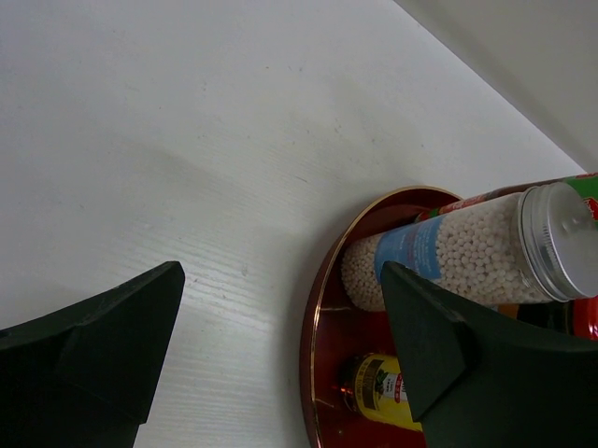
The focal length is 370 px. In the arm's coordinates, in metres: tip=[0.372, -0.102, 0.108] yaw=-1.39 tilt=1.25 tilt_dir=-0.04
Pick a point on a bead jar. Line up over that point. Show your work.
Bead jar: at (518, 247)
Where the gripper would land: (200, 294)
Offset right in the image ≈ 0.103 m
Offset up in the image ≈ 0.014 m
Image right, in the arm's axes = (cos(yaw), sin(yaw)) = (cos(-1.39), sin(-1.39)) = (0.180, -0.984)
Image up, in the arm's axes = (-sin(yaw), cos(yaw)) = (0.984, 0.180)
Move = offset right × image right + offset up × image up = 0.103 × (0.180, -0.984) + 0.014 × (0.984, 0.180) = (0.032, -0.099) m
Goal = tip + move = (0.372, -0.102) + (0.032, -0.099) = (0.404, -0.201) m
Length of the move = √(0.032² + (-0.099)²) = 0.104 m
Already lined up (within 0.02 m)? 0.104 ≥ 0.02, so no
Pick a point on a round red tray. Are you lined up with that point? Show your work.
Round red tray: at (339, 331)
Where the gripper would land: (200, 294)
Offset right in the image ≈ 0.106 m
Offset up in the image ≈ -0.020 m
Image right, in the arm's axes = (cos(yaw), sin(yaw)) = (cos(-1.39), sin(-1.39)) = (0.180, -0.984)
Image up, in the arm's axes = (-sin(yaw), cos(yaw)) = (0.984, 0.180)
Move = offset right × image right + offset up × image up = 0.106 × (0.180, -0.984) + (-0.020) × (0.984, 0.180) = (-0.001, -0.108) m
Goal = tip + move = (0.372, -0.102) + (-0.001, -0.108) = (0.371, -0.210) m
Length of the move = √((-0.001)² + (-0.108)²) = 0.108 m
Lined up (within 0.02 m)? 0.108 ≥ 0.02, so no
